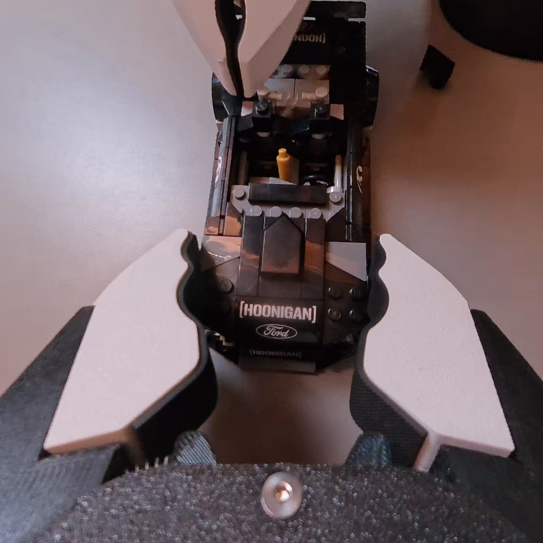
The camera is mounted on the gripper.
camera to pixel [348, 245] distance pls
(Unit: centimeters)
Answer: about 13.2 centimeters
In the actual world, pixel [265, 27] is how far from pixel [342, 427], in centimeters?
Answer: about 15.6 centimeters
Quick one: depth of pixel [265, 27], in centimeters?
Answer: about 11.9 centimeters
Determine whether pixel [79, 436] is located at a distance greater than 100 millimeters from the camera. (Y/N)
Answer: N
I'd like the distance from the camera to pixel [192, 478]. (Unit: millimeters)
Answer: about 53 millimeters
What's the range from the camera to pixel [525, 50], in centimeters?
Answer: about 17.5 centimeters
